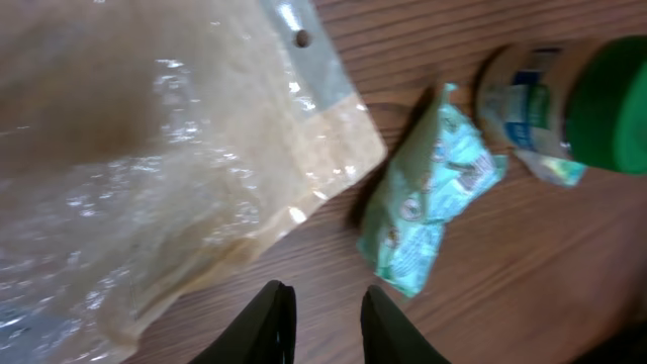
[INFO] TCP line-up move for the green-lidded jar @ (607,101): right: 13 cm; up: 4 cm
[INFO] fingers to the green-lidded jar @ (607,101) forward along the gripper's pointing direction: 8 cm
